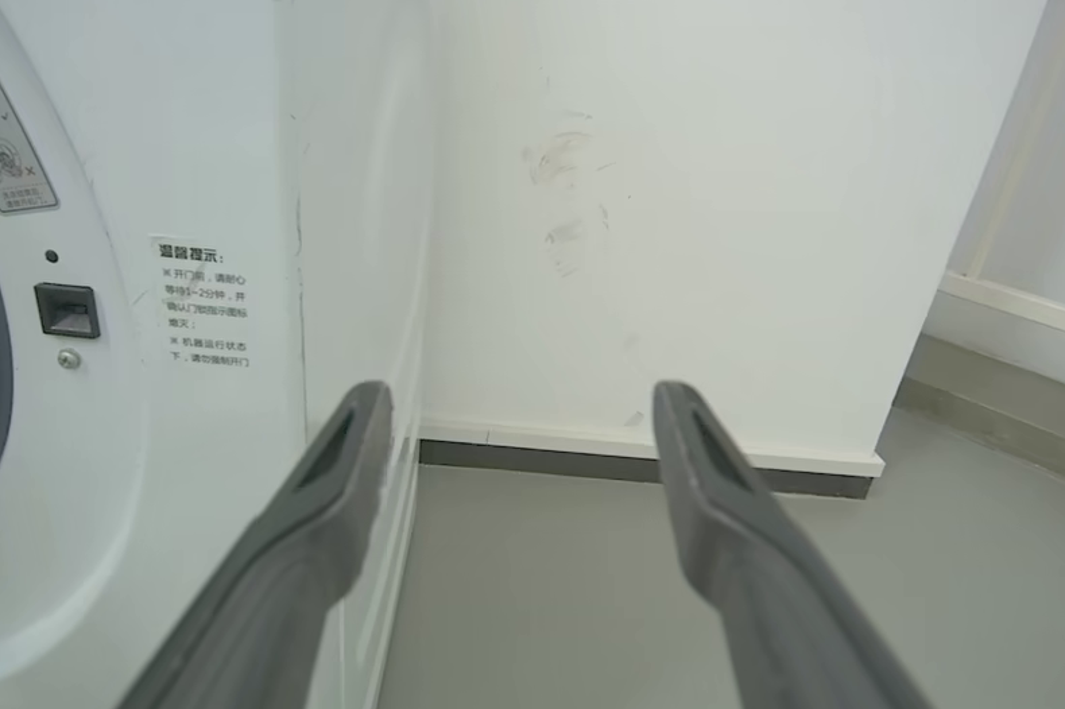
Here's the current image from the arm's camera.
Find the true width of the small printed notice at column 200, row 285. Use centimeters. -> 3.5cm
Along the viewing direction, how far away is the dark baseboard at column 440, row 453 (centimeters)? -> 102.1cm
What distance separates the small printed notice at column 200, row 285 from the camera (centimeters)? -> 24.6cm
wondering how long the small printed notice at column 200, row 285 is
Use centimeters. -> 5.0cm
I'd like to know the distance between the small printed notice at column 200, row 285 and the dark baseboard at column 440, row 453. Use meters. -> 0.793m
